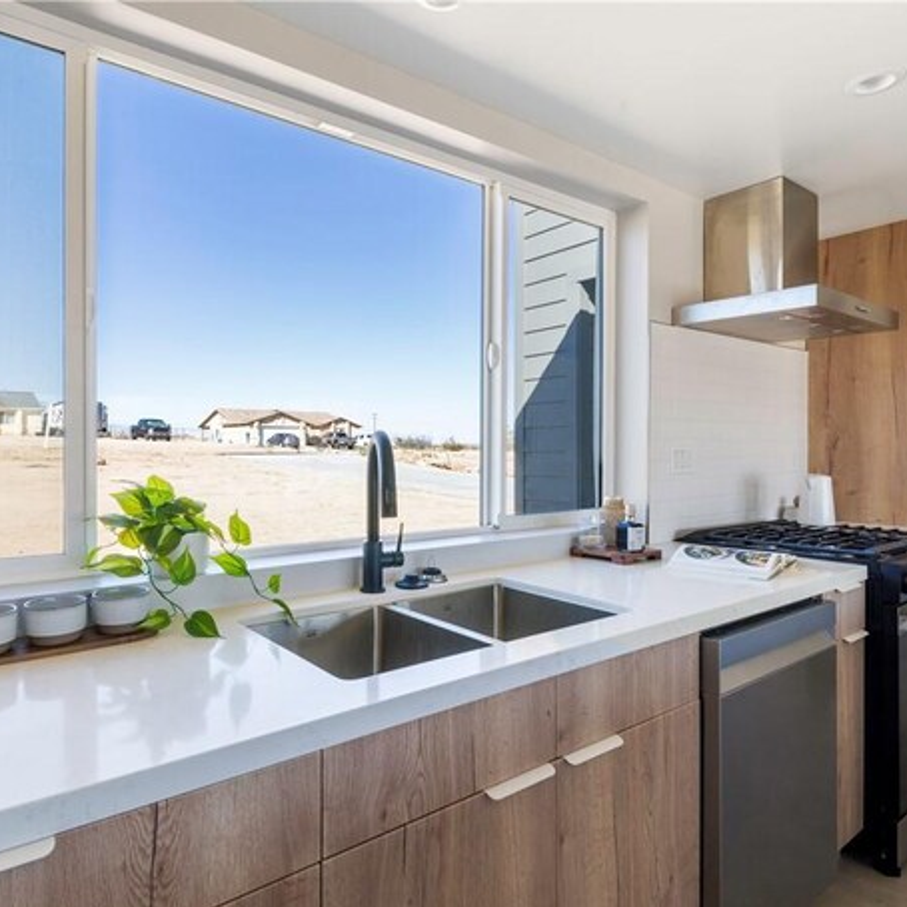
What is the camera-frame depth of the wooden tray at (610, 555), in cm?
215.1
